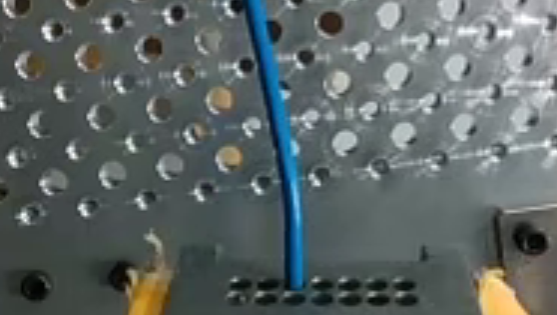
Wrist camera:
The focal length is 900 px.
- the spot at pixel (438, 145) range from camera: 0.301 m.
- the spot at pixel (40, 88) range from camera: 0.302 m.
- the spot at pixel (184, 187) range from camera: 0.306 m.
- the spot at pixel (106, 151) range from camera: 0.305 m.
- the spot at pixel (109, 106) range from camera: 0.303 m.
- the spot at pixel (124, 232) range from camera: 0.310 m.
- the spot at pixel (28, 52) camera distance: 0.301 m.
